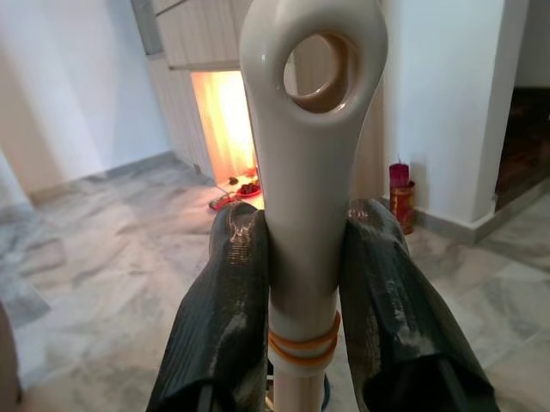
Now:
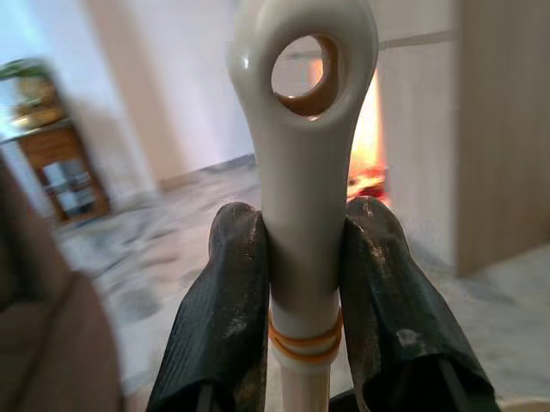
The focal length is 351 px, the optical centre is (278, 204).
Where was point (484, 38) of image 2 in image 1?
[312, 67]
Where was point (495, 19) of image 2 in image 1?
[318, 54]
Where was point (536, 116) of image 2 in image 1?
hidden
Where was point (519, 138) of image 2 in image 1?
hidden
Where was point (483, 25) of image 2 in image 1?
[310, 58]
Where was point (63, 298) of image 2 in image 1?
out of view
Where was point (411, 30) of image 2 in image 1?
hidden
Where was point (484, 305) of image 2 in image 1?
hidden
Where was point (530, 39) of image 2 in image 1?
hidden
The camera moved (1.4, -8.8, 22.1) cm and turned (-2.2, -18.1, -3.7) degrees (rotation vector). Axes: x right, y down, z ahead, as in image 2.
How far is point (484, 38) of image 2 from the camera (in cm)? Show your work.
In image 1: (312, 67)
Lens distortion: small
Without the rotation = (312, 67) rotated by (2.2, 18.1, 3.7) degrees = (444, 44)
Shift in x = 444 - 484 = -40 px
Pixels from centre = 444 - 278 = 166 px
Depth = (focal length * move right - pixels from centre * move ahead) / shift = (351 * 1.4 - 166 * 22.1) / (-40) = (491.4 - 3668.6) / (-40) = -3177.2 / (-40) = 79.4 cm
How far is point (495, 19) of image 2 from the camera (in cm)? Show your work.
In image 1: (318, 54)
Lens distortion: small
Without the rotation = (318, 54) rotated by (2.2, 18.1, 3.7) degrees = (452, 29)
Shift in x = 452 - 495 = -43 px
Pixels from centre = 452 - 278 = 174 px
Depth = (focal length * move right - pixels from centre * move ahead) / shift = (351 * 1.4 - 174 * 22.1) / (-43) = (491.4 - 3845.4) / (-43) = -3354 / (-43) = 78.0 cm
